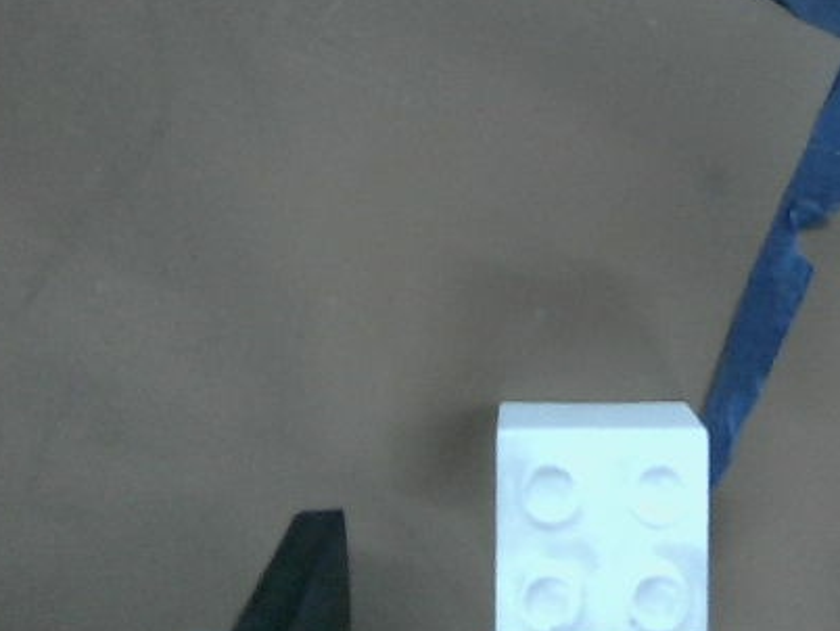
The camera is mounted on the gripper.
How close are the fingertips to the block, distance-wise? 2.3 centimetres
